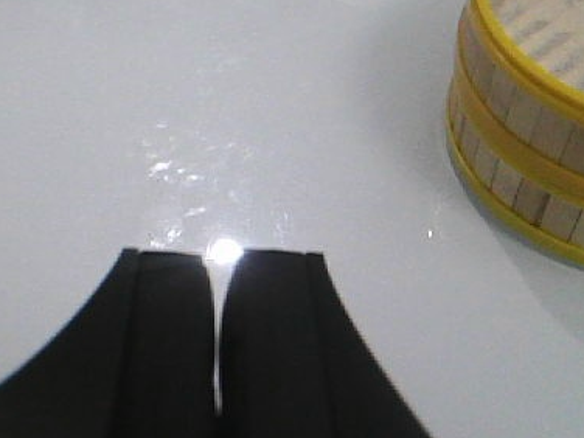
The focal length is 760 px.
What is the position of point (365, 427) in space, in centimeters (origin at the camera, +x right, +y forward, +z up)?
(0.7, 8.2, -2.1)

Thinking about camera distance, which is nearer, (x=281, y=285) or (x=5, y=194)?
(x=281, y=285)

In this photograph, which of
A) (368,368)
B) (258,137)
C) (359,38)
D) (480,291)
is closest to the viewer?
(368,368)

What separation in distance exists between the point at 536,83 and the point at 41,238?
1.051 feet

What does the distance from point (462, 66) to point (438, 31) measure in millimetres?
131

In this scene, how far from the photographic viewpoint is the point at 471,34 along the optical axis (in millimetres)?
438

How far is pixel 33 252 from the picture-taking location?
1.627 feet

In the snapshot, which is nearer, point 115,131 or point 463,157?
point 463,157

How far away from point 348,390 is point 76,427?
0.03 metres

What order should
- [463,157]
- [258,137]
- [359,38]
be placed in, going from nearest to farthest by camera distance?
1. [463,157]
2. [258,137]
3. [359,38]

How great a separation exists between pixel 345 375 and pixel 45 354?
0.03 m

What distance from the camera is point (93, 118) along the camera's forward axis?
556 millimetres

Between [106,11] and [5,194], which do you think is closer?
[5,194]

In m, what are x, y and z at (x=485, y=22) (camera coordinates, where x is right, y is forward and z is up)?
(0.102, 0.408, 0.104)

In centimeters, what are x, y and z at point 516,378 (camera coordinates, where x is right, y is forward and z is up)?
(12.1, 44.2, -8.5)

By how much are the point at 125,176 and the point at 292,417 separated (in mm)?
462

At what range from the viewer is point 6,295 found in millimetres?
479

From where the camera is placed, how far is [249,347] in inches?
3.64

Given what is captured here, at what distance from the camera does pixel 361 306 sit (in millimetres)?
469

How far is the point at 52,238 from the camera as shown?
501mm

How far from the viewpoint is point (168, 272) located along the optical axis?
0.346ft

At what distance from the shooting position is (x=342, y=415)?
0.08 meters

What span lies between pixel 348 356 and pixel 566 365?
1.259 ft
